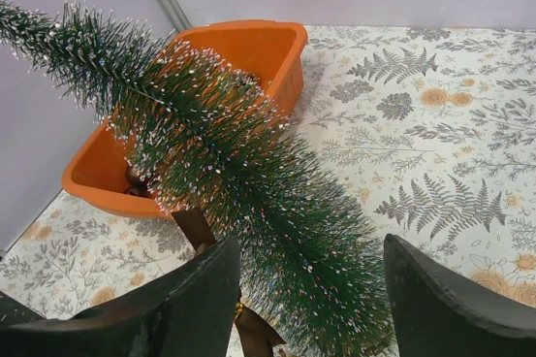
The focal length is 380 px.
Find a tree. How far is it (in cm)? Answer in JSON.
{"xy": [195, 115], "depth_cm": 20.6}
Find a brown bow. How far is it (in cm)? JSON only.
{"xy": [259, 338], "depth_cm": 25.1}
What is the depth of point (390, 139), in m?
0.565
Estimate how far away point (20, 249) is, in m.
0.641
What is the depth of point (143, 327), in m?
0.067
